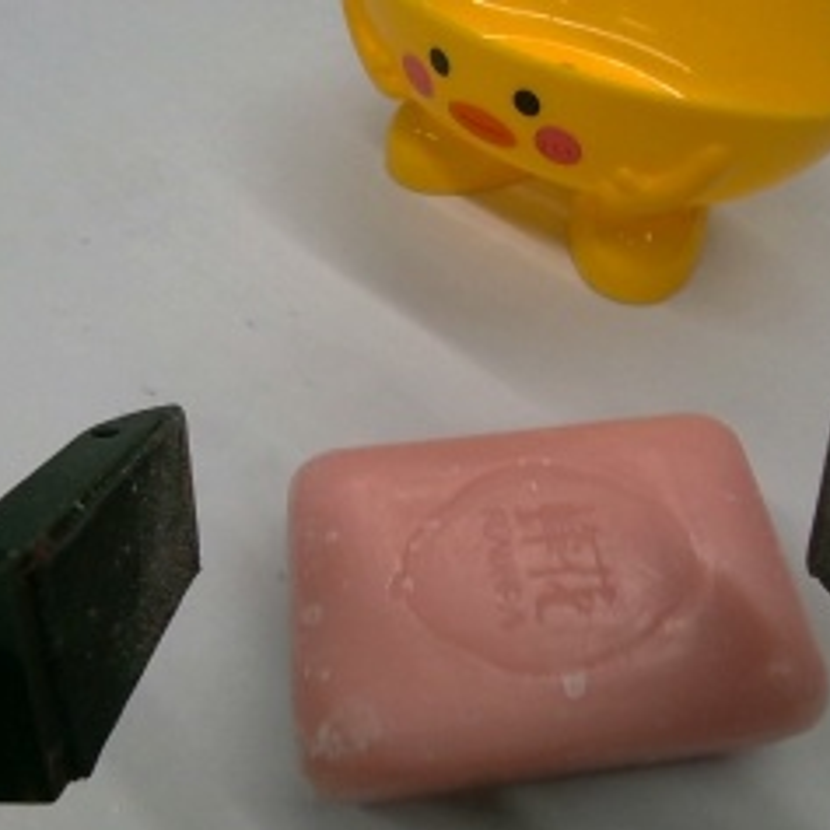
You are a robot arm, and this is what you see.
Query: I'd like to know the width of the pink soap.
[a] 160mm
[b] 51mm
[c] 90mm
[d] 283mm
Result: [b] 51mm
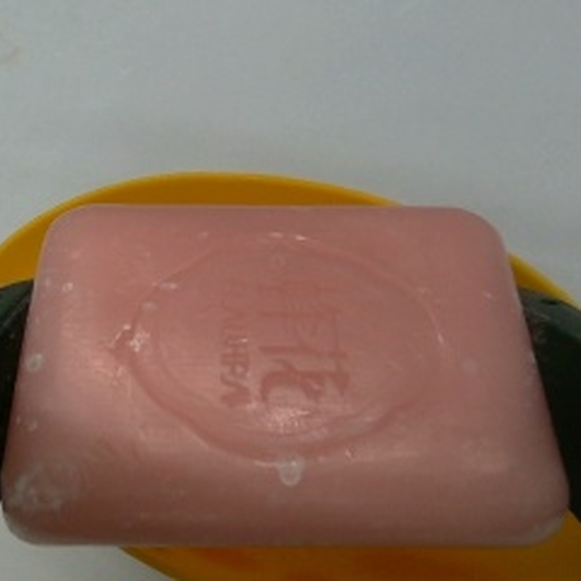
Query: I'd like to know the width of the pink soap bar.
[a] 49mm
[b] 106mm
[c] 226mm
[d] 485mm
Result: [a] 49mm
